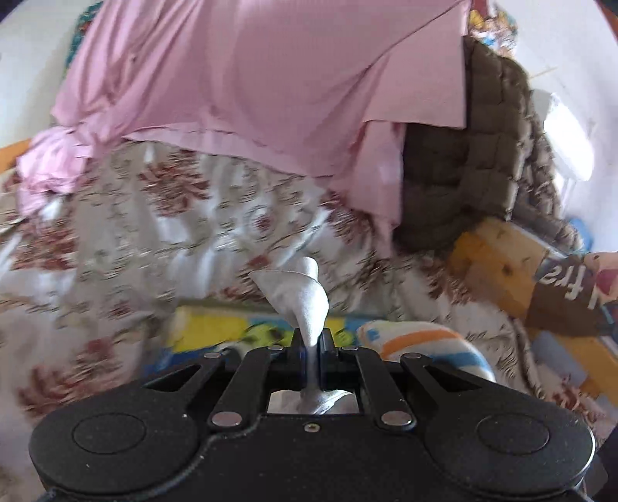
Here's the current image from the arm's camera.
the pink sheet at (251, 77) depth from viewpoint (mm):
717
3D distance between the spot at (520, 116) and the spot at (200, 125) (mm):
775
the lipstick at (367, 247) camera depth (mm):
not visible
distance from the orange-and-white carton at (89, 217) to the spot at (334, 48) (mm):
no orange-and-white carton in view
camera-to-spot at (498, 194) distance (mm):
503
